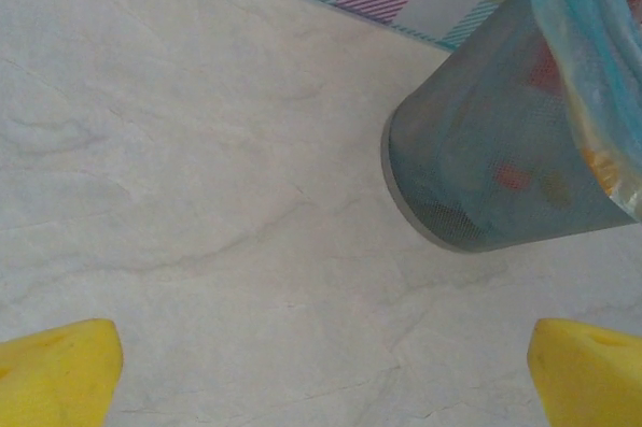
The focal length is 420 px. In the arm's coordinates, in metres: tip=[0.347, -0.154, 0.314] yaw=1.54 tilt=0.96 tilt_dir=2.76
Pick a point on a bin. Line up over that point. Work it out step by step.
Bin: pixel (489, 159)
Where the gripper would land: (161, 364)
Gap right in the picture: about 0.224 m
Gap up in the picture: about 0.158 m
Picture right, in the arm's axes = (cos(yaw), sin(yaw)) = (cos(1.54), sin(1.54)) = (0.031, 1.000)
Picture up, in the arm's axes = (-sin(yaw), cos(yaw)) = (-1.000, 0.031)
Move = gap right * picture right + gap up * picture up = 0.224 * (0.031, 1.000) + 0.158 * (-1.000, 0.031) = (-0.151, 0.229) m
Target = tip + move = (0.347, -0.154) + (-0.151, 0.229) = (0.196, 0.075) m
Length of the move = sqrt((-0.151)^2 + 0.229^2) = 0.274 m
Already lined up (within 0.02 m)? 0.274 >= 0.02, so no
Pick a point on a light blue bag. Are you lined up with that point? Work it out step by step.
Light blue bag: pixel (586, 62)
Where the gripper would land: (161, 364)
Gap right in the picture: about 0.188 m
Gap up in the picture: about 0.163 m
Picture right, in the arm's axes = (cos(yaw), sin(yaw)) = (cos(1.54), sin(1.54)) = (0.031, 1.000)
Picture up, in the arm's axes = (-sin(yaw), cos(yaw)) = (-1.000, 0.031)
Move = gap right * picture right + gap up * picture up = 0.188 * (0.031, 1.000) + 0.163 * (-1.000, 0.031) = (-0.157, 0.193) m
Target = tip + move = (0.347, -0.154) + (-0.157, 0.193) = (0.190, 0.039) m
Length of the move = sqrt((-0.157)^2 + 0.193^2) = 0.249 m
Lined up (within 0.02 m)? 0.249 >= 0.02, so no
